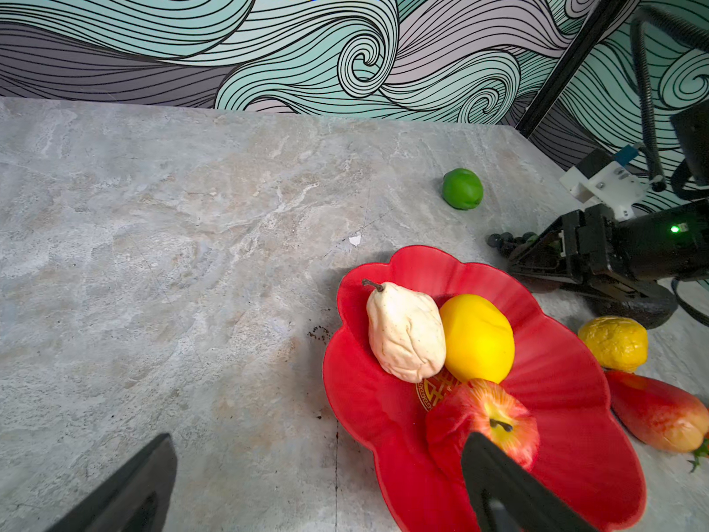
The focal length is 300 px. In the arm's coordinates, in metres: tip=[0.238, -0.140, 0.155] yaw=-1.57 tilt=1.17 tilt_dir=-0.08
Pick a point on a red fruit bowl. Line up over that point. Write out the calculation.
Red fruit bowl: pixel (586, 464)
Where the gripper would land: (273, 500)
Offset right in the picture ≈ 0.240 m
Offset up in the picture ≈ 0.019 m
Picture right, in the arm's axes = (cos(yaw), sin(yaw)) = (cos(-1.57), sin(-1.57)) = (0.001, -1.000)
Picture up, in the arm's axes = (-sin(yaw), cos(yaw)) = (1.000, 0.001)
Move = offset right × picture right + offset up × picture up = 0.240 × (0.001, -1.000) + 0.019 × (1.000, 0.001) = (0.019, -0.240) m
Goal = tip + move = (0.238, -0.140) + (0.019, -0.240) = (0.257, -0.380) m
Length of the move = √(0.019² + (-0.240)²) = 0.241 m
Lined up before moving (within 0.02 m)? 0.241 ≥ 0.02, so no
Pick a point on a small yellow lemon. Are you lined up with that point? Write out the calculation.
Small yellow lemon: pixel (613, 337)
Where the gripper would land: (273, 500)
Offset right in the picture ≈ 0.336 m
Offset up in the picture ≈ 0.127 m
Picture right, in the arm's axes = (cos(yaw), sin(yaw)) = (cos(-1.57), sin(-1.57)) = (0.001, -1.000)
Picture up, in the arm's axes = (-sin(yaw), cos(yaw)) = (1.000, 0.001)
Move = offset right × picture right + offset up × picture up = 0.336 × (0.001, -1.000) + 0.127 × (1.000, 0.001) = (0.127, -0.336) m
Goal = tip + move = (0.238, -0.140) + (0.127, -0.336) = (0.365, -0.476) m
Length of the move = √(0.127² + (-0.336)²) = 0.359 m
Lined up (within 0.02 m)? 0.359 ≥ 0.02, so no
